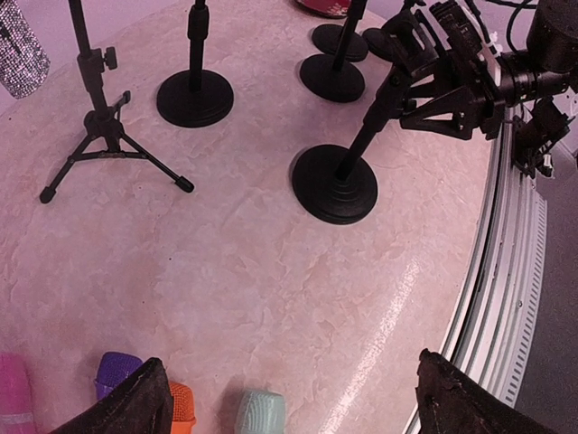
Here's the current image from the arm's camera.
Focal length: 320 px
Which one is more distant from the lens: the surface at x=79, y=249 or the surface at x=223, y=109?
the surface at x=223, y=109

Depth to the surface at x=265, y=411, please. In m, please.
0.237m

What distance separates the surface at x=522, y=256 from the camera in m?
0.433m

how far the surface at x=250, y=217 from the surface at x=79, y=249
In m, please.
0.199m

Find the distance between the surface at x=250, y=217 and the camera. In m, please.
0.360m

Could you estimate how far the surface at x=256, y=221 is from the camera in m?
0.359m

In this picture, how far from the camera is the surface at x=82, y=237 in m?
0.303m

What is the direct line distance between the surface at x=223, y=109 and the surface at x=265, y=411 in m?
0.363m

